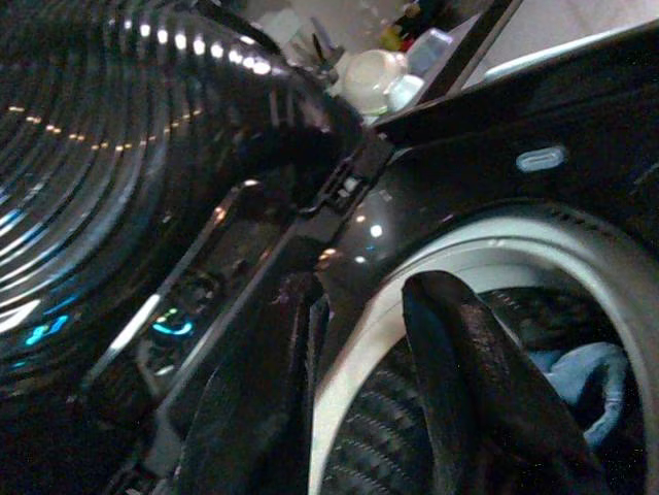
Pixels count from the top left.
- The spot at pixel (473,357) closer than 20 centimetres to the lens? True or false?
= true
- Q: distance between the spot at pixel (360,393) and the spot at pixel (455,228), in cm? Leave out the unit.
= 25.4
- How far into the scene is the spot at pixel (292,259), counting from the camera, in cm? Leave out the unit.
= 42.4
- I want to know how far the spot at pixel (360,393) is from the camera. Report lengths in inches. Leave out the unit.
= 21.9
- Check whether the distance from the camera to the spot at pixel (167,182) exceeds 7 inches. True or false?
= true
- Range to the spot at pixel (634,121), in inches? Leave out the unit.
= 11.6
